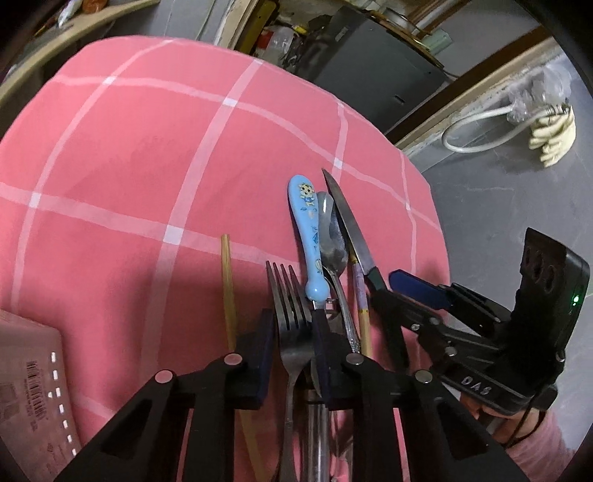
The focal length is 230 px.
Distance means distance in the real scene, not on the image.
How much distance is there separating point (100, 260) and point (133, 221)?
2.8 cm

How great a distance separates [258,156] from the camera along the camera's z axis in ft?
0.455

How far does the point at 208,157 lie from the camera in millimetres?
121

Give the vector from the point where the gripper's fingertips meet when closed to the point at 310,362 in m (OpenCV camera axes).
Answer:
(0.010, 0.024, -0.013)

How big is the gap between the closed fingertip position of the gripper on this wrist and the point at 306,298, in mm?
14

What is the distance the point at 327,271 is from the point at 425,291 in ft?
0.296

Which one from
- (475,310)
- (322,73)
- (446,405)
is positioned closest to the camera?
(446,405)

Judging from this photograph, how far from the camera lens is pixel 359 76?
719 millimetres

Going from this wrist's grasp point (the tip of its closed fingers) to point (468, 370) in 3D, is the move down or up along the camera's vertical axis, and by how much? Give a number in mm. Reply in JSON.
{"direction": "down", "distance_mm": 25}

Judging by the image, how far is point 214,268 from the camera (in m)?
0.116

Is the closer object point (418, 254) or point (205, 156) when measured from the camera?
point (205, 156)

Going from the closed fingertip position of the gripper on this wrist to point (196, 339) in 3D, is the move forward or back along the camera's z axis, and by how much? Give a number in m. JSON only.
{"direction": "back", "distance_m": 0.027}

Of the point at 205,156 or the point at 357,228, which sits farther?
the point at 357,228

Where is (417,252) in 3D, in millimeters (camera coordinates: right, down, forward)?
(133, -6, 218)

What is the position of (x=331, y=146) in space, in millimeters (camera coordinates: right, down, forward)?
(34, -99, 183)

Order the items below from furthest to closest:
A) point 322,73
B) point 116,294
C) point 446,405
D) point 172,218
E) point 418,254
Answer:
1. point 322,73
2. point 418,254
3. point 172,218
4. point 116,294
5. point 446,405

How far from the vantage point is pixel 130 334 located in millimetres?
87

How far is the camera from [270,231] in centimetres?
13.7

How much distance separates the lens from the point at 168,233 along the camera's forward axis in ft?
0.351

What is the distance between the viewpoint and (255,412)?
107mm

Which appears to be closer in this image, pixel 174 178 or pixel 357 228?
pixel 174 178

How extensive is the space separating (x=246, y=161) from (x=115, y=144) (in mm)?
88

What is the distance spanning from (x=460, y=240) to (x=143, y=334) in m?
0.764

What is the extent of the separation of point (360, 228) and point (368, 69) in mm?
957

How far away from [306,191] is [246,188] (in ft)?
0.134

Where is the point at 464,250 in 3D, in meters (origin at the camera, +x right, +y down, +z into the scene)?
(0.521, -0.022, 0.545)

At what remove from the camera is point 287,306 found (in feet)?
0.405
